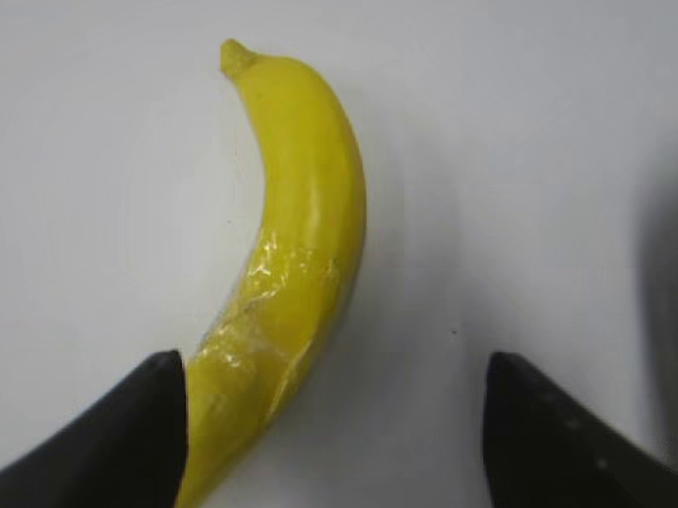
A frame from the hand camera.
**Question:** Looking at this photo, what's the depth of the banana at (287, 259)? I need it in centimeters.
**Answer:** 20.1 centimeters.

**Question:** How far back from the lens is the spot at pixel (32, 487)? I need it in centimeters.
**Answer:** 7.5 centimeters.

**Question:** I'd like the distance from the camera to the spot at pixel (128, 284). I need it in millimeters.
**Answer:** 238 millimeters.

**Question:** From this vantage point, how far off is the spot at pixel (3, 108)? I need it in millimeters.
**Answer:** 242 millimeters.

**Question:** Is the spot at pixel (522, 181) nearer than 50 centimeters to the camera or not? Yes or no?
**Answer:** Yes.

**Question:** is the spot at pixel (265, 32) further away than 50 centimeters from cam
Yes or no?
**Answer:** No.

